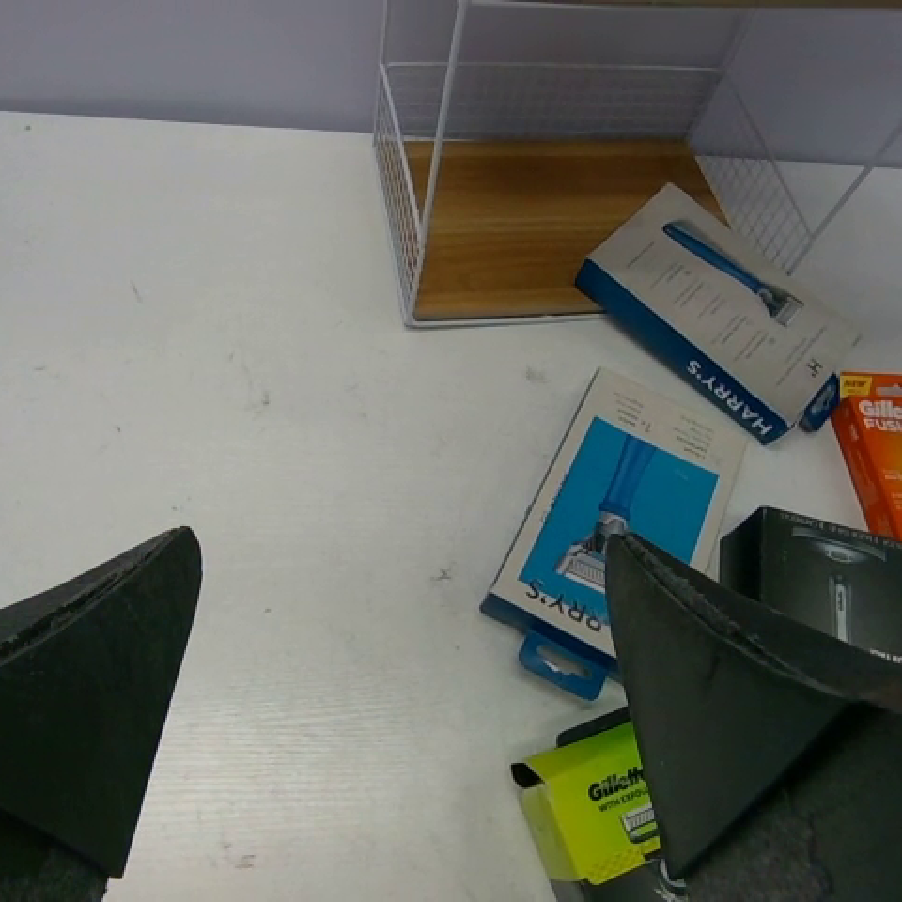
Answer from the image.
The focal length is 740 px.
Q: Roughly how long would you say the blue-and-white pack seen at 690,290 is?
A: 206mm
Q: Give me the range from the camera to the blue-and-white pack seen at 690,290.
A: 539mm
